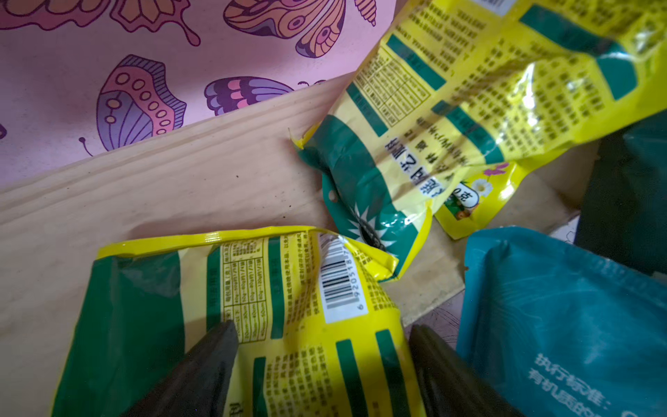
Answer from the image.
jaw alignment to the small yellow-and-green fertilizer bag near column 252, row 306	2.9cm left and 0.8cm up
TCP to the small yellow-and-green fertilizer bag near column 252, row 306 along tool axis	0.7cm
